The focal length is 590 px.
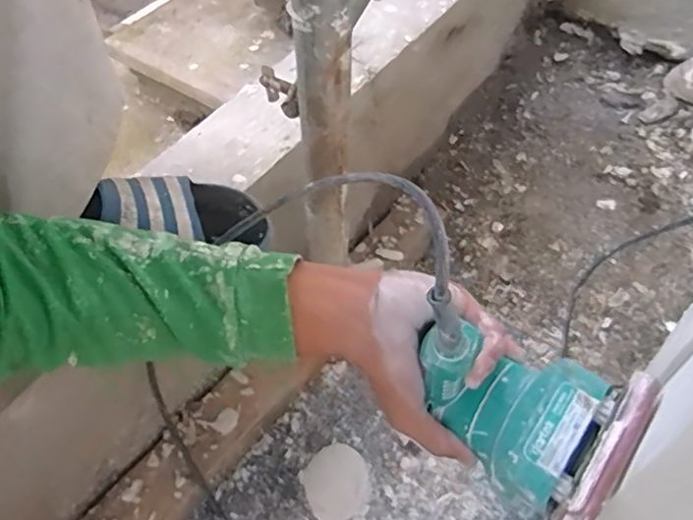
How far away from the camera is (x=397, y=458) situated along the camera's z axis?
0.635 metres

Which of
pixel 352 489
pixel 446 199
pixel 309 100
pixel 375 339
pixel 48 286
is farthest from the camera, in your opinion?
pixel 446 199

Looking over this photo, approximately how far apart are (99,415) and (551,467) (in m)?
0.383

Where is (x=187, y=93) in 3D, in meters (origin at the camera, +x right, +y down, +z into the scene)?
(-0.348, -0.364, 1.238)

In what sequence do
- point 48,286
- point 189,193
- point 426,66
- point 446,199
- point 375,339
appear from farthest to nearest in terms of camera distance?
point 446,199 > point 426,66 > point 189,193 > point 375,339 > point 48,286

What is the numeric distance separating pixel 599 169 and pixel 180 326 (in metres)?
0.727

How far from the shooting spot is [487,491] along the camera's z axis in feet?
1.977

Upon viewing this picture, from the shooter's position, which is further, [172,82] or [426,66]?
[172,82]

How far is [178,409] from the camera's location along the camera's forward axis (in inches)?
24.70

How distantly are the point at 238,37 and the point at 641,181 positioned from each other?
3.011ft

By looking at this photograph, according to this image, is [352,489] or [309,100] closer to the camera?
[309,100]

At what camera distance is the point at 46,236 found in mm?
329

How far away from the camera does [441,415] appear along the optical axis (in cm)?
40.2

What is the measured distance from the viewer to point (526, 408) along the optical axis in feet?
1.201

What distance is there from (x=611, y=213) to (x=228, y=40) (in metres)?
0.926

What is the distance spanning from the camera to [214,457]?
0.615 meters

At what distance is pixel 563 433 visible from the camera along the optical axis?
1.170 ft

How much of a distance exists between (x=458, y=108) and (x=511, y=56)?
163mm

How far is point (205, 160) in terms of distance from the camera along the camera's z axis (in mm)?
574

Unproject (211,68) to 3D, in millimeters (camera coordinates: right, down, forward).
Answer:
(-297, -423, 1245)

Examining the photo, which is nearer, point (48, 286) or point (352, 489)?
point (48, 286)

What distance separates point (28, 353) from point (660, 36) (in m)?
0.963

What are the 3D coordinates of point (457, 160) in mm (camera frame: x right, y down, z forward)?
(172, -156, 907)
